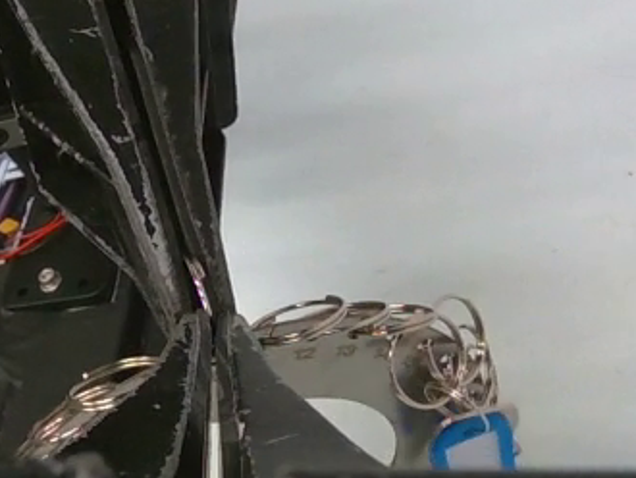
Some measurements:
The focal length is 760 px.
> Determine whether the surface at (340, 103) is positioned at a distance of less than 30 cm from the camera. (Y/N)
N
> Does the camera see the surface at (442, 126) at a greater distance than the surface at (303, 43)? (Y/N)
N
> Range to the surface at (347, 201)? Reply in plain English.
Estimated at 41.5 cm.
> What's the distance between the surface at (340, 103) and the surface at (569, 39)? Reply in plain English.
approx 13.3 cm
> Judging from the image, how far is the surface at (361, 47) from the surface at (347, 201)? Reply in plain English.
Close to 13.2 cm.
